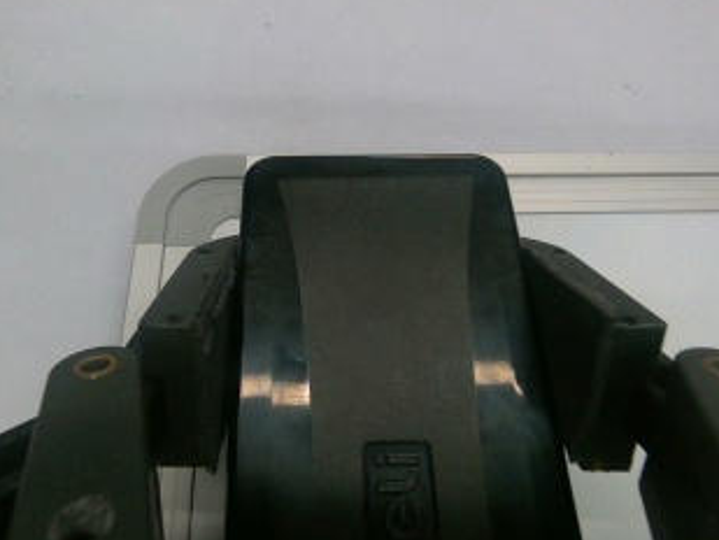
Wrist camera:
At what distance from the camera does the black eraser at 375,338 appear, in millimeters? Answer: Around 77 mm.
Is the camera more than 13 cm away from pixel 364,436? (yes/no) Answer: No.
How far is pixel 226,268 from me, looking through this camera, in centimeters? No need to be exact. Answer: Around 8 cm.
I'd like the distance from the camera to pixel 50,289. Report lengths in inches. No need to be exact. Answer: Around 5 in.
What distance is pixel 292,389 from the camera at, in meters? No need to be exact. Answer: Around 0.07 m.
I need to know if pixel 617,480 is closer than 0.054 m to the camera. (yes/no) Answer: No.
